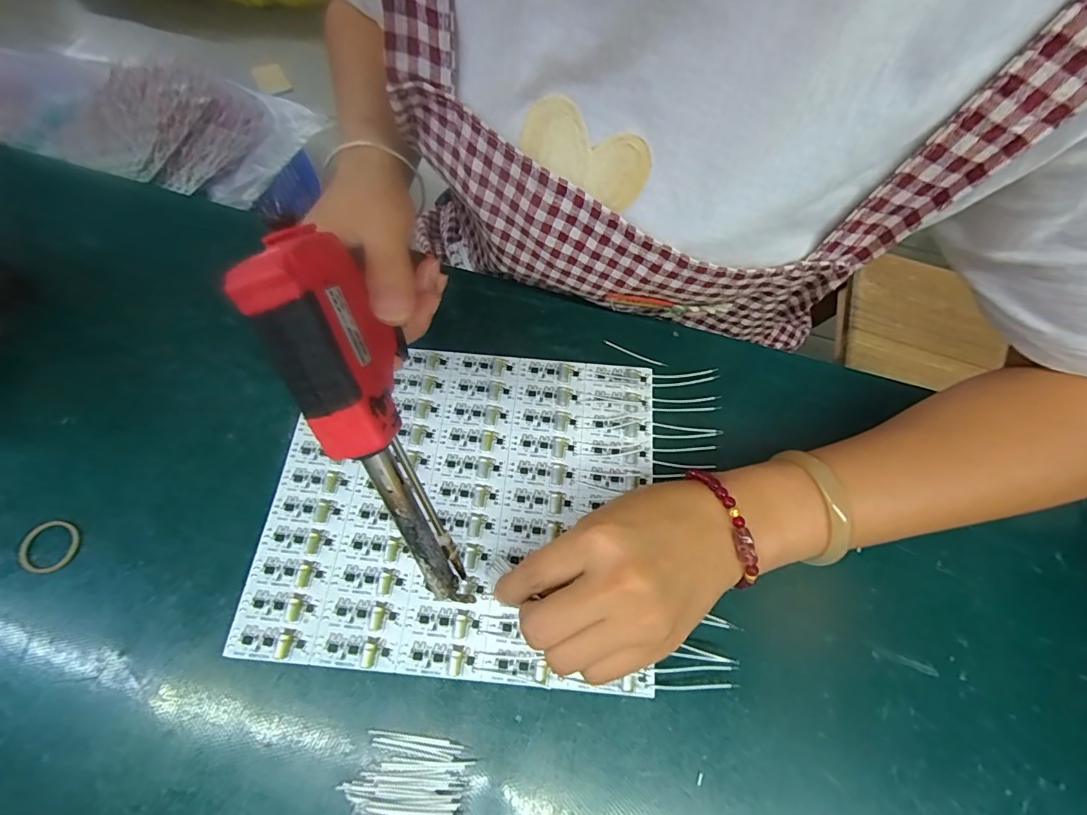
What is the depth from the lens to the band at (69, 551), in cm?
26.7
